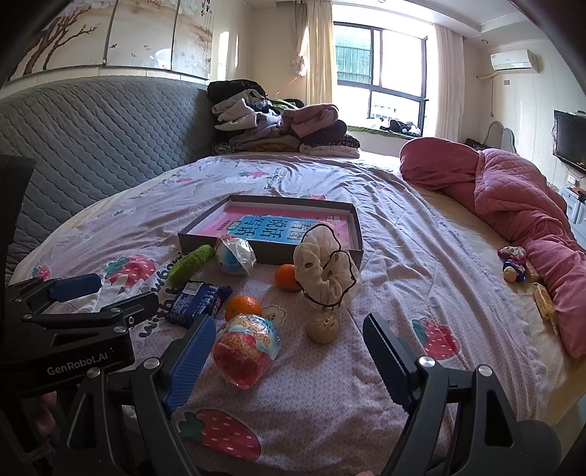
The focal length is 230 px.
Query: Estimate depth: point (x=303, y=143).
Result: Roughly 131.2 cm
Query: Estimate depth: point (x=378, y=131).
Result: Roughly 247.4 cm
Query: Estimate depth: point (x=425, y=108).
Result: Roughly 256.7 cm
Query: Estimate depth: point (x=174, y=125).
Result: Roughly 98.4 cm
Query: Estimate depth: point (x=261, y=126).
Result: Roughly 130.6 cm
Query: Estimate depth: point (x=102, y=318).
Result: Roughly 8.4 cm
